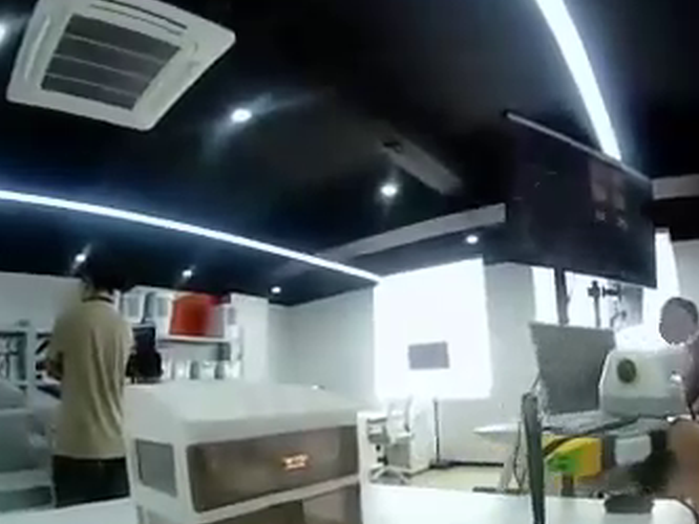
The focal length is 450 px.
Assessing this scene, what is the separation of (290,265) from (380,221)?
1.509 meters

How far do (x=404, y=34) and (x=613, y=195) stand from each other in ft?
5.923

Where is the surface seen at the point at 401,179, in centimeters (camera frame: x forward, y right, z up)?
(409.6, 46.5, 78.6)

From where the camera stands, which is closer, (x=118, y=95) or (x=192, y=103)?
(x=118, y=95)

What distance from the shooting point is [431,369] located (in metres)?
5.287

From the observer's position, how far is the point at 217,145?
3353 millimetres

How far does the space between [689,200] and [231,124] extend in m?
4.246

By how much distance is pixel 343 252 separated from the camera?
5503 millimetres

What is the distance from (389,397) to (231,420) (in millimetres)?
5375

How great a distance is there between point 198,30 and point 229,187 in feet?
8.032

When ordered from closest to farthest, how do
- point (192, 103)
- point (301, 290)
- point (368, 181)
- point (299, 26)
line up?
1. point (299, 26)
2. point (192, 103)
3. point (368, 181)
4. point (301, 290)

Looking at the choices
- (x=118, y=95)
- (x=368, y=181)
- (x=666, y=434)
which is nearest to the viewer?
(x=666, y=434)

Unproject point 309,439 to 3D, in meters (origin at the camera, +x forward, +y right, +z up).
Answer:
(0.422, -0.043, -0.177)

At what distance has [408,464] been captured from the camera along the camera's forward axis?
432.1cm

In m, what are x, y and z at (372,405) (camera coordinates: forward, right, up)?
(5.442, 0.282, -1.827)

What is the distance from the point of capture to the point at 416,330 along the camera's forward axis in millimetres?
5531

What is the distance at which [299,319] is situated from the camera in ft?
21.045

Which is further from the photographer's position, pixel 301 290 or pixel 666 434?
pixel 301 290

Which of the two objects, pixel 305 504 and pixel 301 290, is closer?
pixel 305 504

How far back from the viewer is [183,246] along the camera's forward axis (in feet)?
16.478

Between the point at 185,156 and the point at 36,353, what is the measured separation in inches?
108.05

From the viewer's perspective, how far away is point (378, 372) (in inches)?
221.36

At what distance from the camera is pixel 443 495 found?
84.3 cm
